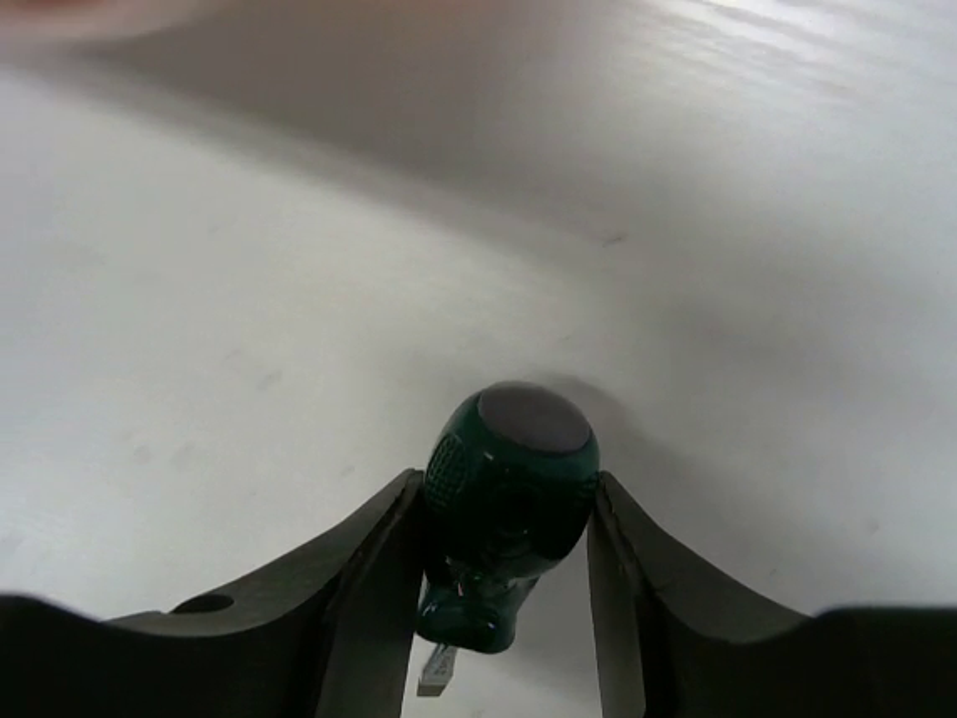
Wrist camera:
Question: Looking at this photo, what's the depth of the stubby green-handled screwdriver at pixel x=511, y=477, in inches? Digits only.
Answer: 4.8

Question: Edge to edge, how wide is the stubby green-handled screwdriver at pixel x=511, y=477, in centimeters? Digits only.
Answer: 2.8

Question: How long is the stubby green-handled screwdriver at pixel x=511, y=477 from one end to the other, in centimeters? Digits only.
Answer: 5.8

